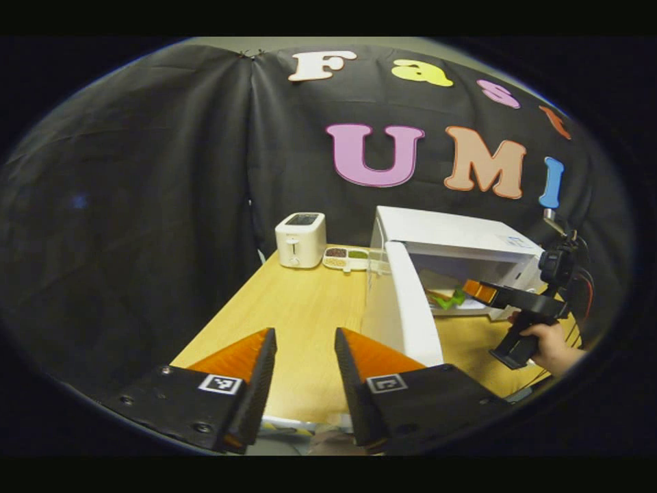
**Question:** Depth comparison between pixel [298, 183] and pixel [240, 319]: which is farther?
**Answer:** pixel [298, 183]

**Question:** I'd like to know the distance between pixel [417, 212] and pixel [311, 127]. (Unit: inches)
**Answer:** 19.7

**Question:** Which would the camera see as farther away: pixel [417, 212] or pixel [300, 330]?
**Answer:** pixel [417, 212]

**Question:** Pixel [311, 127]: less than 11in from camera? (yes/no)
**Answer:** No.

